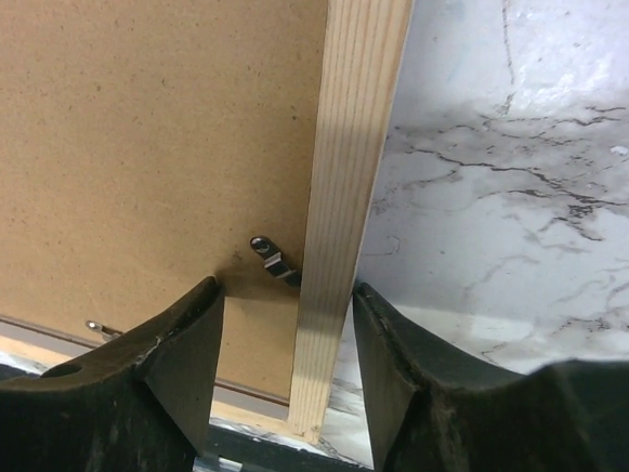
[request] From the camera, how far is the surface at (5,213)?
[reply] 16.1 centimeters
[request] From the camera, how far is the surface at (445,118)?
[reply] 10.6 centimeters
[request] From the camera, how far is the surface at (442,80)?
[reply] 10.1 centimeters
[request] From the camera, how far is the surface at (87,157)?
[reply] 13.5 centimeters
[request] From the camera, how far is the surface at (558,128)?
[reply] 10.1 centimeters
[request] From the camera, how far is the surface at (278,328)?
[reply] 16.5 centimeters
